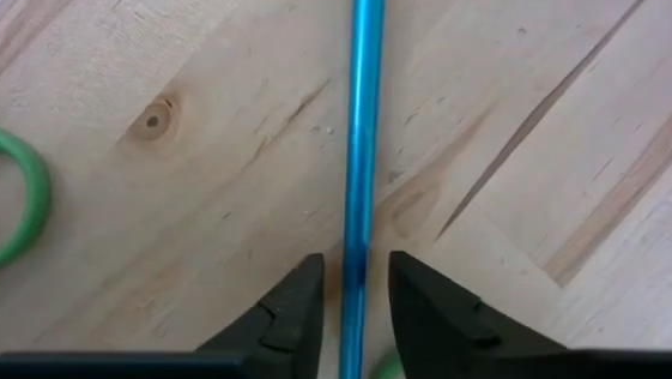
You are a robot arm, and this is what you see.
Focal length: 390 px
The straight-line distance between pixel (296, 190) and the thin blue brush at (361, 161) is 2cm.
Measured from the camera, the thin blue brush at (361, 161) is 11cm away.
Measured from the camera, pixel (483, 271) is 12cm away.
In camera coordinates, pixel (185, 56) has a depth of 10cm.
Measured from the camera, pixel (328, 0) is 11cm away.
